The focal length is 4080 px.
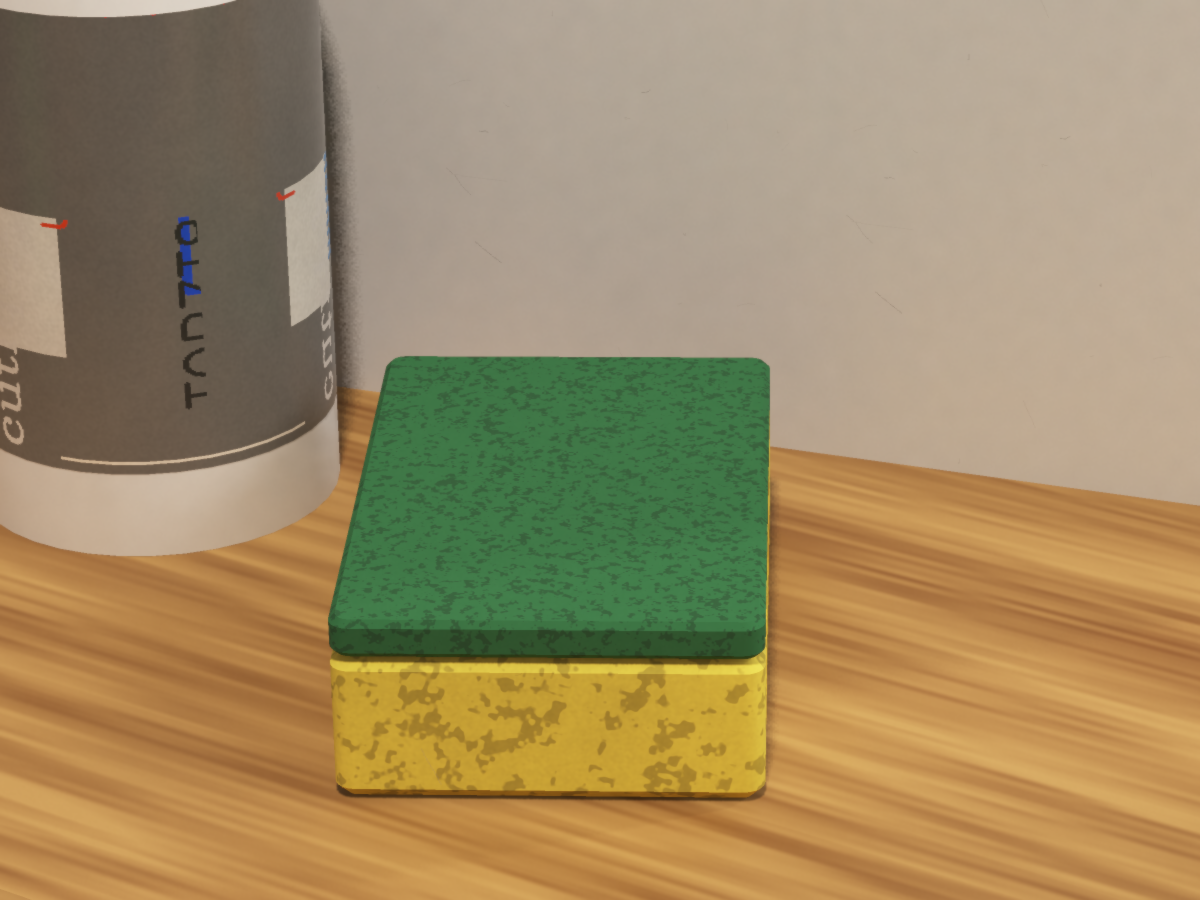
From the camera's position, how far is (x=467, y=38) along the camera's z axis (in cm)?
70.2

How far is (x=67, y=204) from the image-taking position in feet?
2.14

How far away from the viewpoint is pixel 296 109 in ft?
2.17

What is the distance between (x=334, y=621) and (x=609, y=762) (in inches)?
1.79

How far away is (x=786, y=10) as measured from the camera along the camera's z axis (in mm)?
679

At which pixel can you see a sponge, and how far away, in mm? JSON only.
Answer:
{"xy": [557, 580], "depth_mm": 601}

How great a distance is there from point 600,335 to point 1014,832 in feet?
0.52

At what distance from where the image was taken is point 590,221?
2.321ft

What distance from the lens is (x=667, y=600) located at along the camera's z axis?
594mm

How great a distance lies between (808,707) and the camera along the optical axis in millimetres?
626

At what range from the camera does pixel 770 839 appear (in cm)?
59.0

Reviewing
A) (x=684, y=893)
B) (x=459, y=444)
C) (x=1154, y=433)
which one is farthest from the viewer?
(x=1154, y=433)

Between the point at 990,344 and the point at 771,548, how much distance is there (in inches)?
2.08

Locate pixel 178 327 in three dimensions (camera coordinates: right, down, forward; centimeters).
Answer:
(-6.8, -2.0, 66.1)

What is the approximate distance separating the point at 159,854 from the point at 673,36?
0.587 ft

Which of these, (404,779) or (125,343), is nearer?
(404,779)

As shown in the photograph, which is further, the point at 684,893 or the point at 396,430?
the point at 396,430

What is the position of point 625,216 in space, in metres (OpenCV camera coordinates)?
(0.004, -0.040, 0.705)
